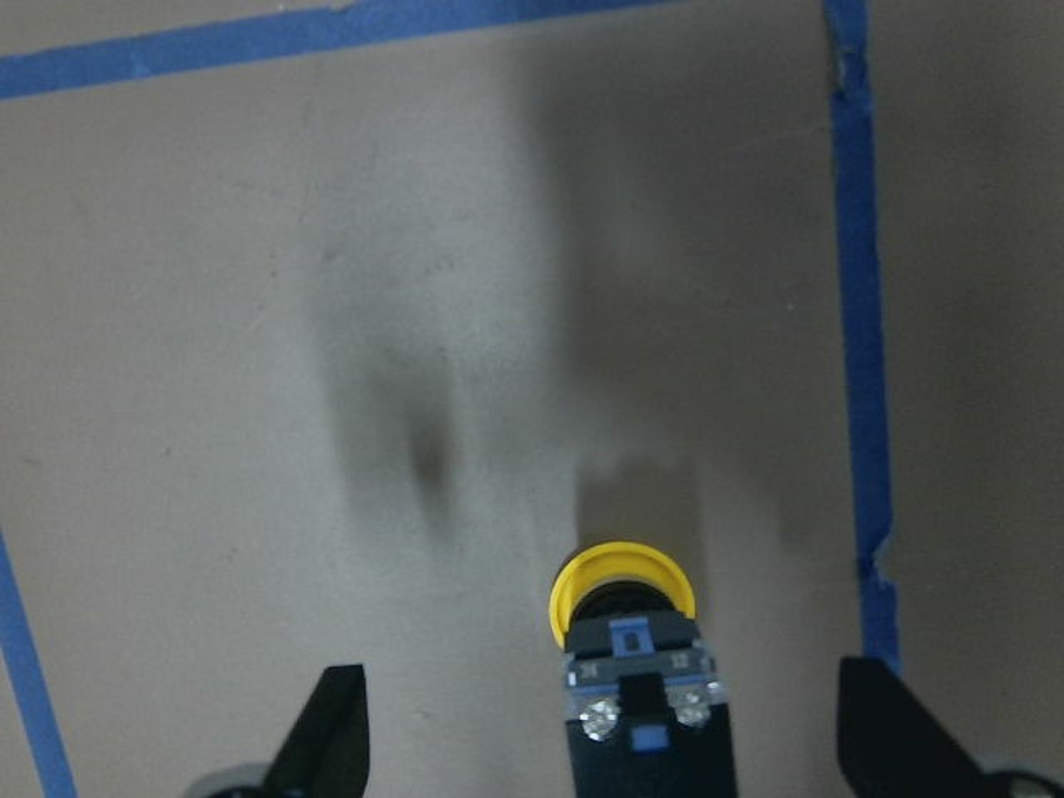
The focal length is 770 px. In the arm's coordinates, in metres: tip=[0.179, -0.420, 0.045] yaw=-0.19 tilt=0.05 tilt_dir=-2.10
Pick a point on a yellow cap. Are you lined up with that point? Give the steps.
Yellow cap: at (619, 561)
Spot straight below the gripper: (596, 678)
Offset right in the picture ≈ 0.009 m
Offset up in the picture ≈ 0.007 m
Picture right, in the arm's axes = (cos(yaw), sin(yaw)) = (cos(-0.19), sin(-0.19)) = (0.982, -0.189)
Picture up, in the arm's axes = (-sin(yaw), cos(yaw)) = (0.189, 0.982)
Move = offset right × picture right + offset up × picture up = 0.009 × (0.982, -0.189) + 0.007 × (0.189, 0.982) = (0.010, 0.005) m
Target = tip + move = (0.179, -0.420) + (0.010, 0.005) = (0.189, -0.415) m
Distance to move = √(0.010² + 0.005²) = 0.011 m
Lined up (within 0.02 m)? 0.011 < 0.02, so yes
